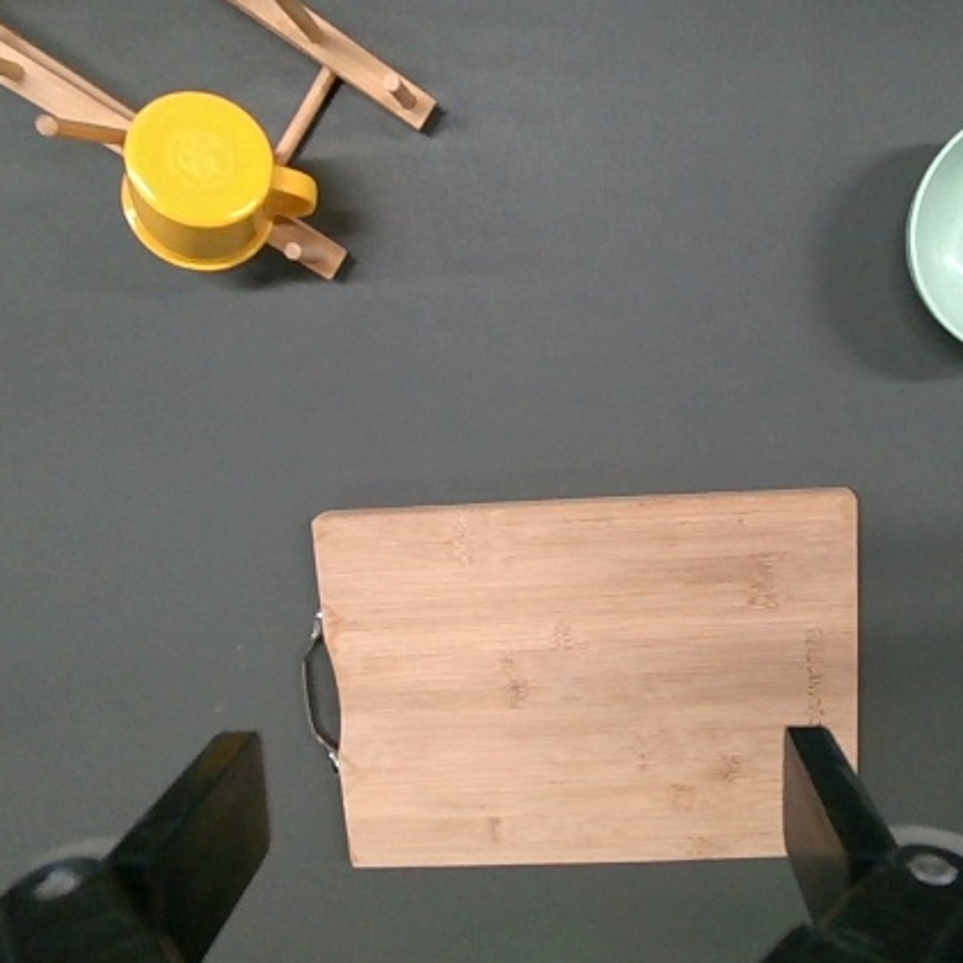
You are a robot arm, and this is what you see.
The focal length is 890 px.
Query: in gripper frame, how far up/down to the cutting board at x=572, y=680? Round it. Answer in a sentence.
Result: The TCP, moving up or down in the gripper frame to center on the cutting board at x=572, y=680, needs to go 11 cm down.
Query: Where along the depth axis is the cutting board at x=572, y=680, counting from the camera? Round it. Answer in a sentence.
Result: In camera coordinates, the cutting board has a depth of 55 cm.
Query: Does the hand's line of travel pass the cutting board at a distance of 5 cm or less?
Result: Nope.
